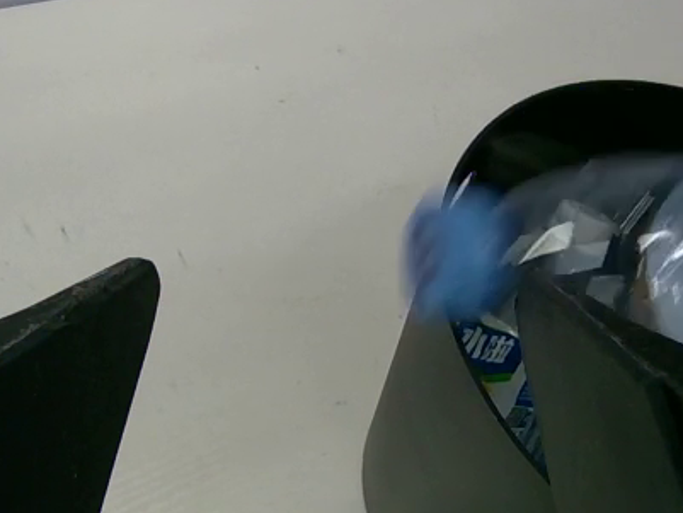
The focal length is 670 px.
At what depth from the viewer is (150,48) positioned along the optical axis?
0.589 metres

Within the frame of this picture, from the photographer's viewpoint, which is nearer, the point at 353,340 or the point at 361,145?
the point at 353,340

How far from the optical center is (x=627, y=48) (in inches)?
26.54

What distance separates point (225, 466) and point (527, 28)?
51.6 cm

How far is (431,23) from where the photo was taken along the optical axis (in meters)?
0.657

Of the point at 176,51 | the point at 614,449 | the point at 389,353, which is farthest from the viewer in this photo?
the point at 176,51

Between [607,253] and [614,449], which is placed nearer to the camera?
[614,449]

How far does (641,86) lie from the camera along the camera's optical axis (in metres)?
0.264

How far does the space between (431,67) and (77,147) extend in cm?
32.2

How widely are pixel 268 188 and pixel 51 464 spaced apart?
425 millimetres

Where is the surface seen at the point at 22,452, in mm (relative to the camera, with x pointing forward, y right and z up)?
(96, -44, -27)

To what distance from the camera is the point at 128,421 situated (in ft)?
1.362

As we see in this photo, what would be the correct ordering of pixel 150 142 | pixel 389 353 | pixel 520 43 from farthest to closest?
pixel 520 43
pixel 150 142
pixel 389 353

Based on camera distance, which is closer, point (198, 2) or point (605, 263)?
point (605, 263)

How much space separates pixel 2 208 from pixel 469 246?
413 millimetres

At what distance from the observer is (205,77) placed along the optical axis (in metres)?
0.578

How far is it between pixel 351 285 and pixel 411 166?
0.419 feet

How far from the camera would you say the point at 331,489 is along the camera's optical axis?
1.340ft

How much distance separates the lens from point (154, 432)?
0.414 m

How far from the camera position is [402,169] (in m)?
0.549

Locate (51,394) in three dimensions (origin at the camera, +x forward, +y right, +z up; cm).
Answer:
(10.4, -4.4, -2.1)

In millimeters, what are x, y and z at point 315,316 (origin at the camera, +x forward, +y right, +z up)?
(469, -17, -41)

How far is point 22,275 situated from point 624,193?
0.403 metres
